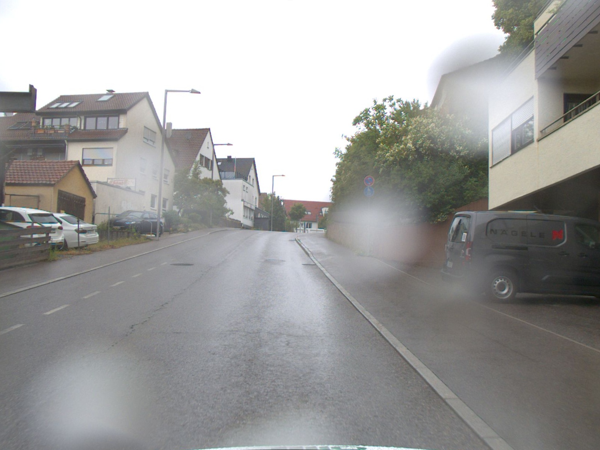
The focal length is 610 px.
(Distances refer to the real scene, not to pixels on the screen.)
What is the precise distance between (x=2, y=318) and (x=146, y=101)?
4558 cm

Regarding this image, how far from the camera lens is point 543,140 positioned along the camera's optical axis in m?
16.7

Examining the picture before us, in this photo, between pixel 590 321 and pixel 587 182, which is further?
pixel 587 182

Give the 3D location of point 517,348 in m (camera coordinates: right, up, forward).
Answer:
(2.56, -1.38, 7.21)

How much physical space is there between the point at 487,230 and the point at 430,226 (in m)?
12.6

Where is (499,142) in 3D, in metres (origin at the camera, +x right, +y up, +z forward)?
(6.81, 2.68, 20.82)

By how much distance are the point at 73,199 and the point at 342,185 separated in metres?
17.5

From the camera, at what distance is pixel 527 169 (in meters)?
18.0

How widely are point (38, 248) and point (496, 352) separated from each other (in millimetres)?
14194

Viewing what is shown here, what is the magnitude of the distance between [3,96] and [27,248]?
4991 millimetres

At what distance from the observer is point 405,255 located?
82.3ft

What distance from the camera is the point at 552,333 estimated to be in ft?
27.5

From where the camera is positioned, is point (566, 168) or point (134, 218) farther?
point (134, 218)

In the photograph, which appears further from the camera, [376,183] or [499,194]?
[376,183]

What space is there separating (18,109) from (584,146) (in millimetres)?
15841

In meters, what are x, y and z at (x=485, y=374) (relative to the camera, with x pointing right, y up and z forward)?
(1.82, -1.40, 5.99)

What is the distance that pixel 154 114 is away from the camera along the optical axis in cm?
5377

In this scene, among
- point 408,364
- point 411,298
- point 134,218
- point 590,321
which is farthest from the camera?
point 134,218

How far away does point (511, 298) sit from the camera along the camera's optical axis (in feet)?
41.6

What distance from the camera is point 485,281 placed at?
12394 millimetres

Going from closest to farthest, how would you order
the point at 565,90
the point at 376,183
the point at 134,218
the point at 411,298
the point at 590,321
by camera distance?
the point at 590,321
the point at 411,298
the point at 565,90
the point at 376,183
the point at 134,218

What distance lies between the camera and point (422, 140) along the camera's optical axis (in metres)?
24.9

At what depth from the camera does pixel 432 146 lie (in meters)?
25.8
